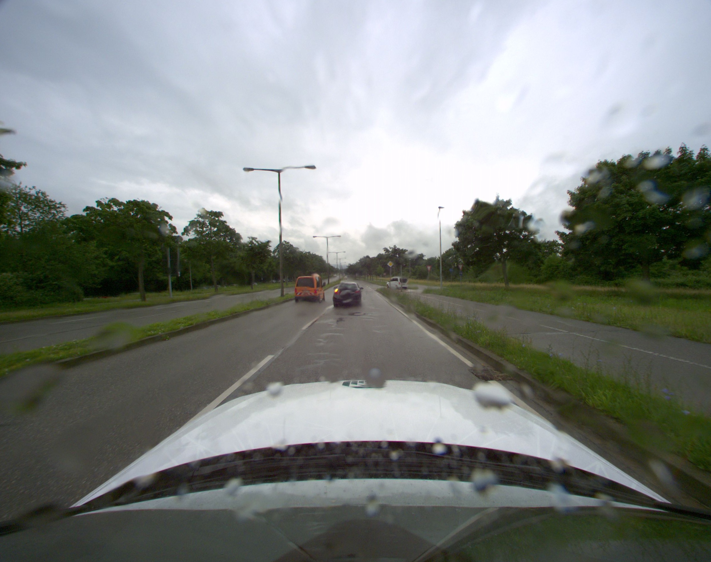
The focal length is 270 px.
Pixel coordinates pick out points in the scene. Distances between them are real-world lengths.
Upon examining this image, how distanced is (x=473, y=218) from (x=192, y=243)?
33.2 m

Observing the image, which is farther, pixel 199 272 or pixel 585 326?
pixel 199 272

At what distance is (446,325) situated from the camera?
7650 millimetres

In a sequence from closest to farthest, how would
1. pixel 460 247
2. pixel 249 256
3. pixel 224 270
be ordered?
pixel 460 247 → pixel 249 256 → pixel 224 270

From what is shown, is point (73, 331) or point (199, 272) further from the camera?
point (199, 272)

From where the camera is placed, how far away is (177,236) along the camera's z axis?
78.7 feet

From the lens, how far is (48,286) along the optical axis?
21.4m

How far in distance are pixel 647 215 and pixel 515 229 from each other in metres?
9.95

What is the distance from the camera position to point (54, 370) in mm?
4493

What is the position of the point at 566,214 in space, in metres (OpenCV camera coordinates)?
(19.93, -6.16, 25.73)

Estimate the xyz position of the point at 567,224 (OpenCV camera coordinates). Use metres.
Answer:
(22.24, -5.80, 28.58)

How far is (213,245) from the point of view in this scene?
3257 cm

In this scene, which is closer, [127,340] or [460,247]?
[127,340]

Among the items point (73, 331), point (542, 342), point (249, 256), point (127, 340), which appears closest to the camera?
point (542, 342)

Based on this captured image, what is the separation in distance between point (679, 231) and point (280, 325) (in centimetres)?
2912

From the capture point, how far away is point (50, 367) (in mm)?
4439

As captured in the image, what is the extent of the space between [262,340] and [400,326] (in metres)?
4.24

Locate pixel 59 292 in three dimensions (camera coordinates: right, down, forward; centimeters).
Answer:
(-2474, 106, 2190)

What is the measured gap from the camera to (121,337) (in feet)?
20.8

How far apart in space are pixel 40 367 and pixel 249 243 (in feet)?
145

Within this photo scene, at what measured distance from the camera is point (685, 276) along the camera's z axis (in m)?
43.5

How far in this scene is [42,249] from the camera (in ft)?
75.9

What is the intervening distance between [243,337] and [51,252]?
30.9m
